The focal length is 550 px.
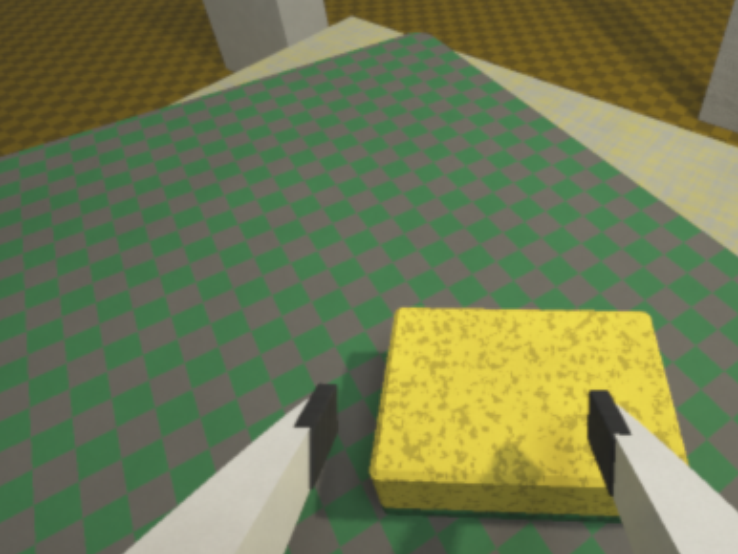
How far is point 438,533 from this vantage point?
192 mm

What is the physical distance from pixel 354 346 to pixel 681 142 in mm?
225

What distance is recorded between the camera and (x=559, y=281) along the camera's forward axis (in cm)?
24.4

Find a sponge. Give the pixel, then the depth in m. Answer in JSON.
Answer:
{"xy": [511, 411], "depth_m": 0.177}

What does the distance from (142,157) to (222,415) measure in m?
0.193

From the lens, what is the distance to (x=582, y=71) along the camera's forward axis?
198.8 centimetres

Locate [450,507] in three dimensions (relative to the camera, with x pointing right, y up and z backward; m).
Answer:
(0.028, -0.071, -0.186)

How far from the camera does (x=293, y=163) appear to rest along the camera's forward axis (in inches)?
12.99

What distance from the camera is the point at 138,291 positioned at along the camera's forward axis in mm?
282

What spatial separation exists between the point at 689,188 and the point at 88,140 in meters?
0.368

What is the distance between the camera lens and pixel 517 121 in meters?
0.327

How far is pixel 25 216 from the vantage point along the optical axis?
331mm

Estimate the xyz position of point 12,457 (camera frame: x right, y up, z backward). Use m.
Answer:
(-0.125, -0.061, -0.239)

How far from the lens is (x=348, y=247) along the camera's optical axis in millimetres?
279
